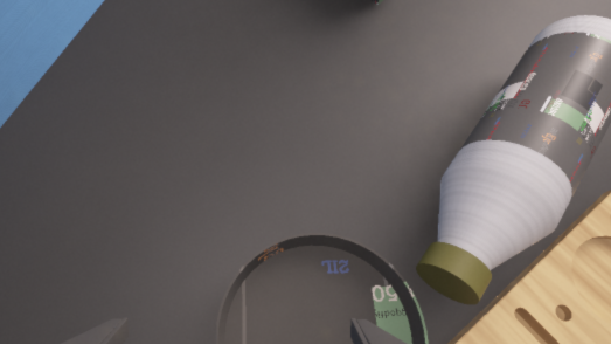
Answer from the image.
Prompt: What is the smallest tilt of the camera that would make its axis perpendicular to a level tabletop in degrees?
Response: approx. 26°

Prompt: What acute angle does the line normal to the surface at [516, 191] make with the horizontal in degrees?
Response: approx. 66°

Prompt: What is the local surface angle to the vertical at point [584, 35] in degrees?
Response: approx. 69°

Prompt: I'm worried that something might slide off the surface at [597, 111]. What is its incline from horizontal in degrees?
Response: approx. 29°

